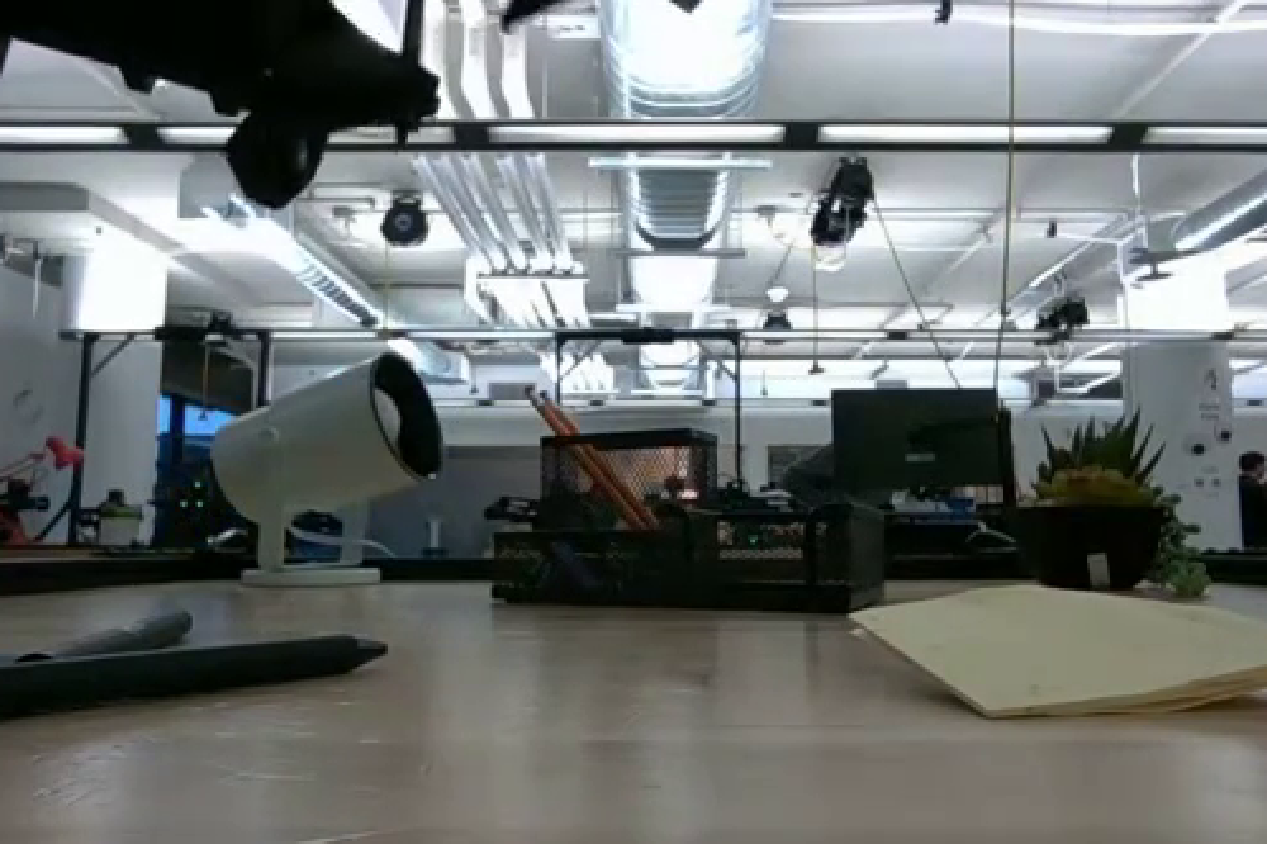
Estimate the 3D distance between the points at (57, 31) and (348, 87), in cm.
13.1
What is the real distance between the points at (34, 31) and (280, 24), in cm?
12.3
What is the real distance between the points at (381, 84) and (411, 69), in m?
0.018
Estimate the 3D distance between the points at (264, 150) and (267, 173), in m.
0.017
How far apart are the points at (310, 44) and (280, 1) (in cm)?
2.1
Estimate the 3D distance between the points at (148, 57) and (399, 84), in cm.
11.4
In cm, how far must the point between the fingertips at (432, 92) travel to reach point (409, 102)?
1.3
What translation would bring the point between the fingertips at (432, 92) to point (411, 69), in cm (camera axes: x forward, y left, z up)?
-1.0, 0.7, 0.7
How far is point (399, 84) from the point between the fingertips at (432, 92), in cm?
2.0
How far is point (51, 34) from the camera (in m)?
0.386
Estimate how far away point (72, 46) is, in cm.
39.3
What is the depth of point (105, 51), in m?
0.392
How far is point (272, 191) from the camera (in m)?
0.463
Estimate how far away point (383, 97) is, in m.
0.420
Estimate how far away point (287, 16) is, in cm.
38.0
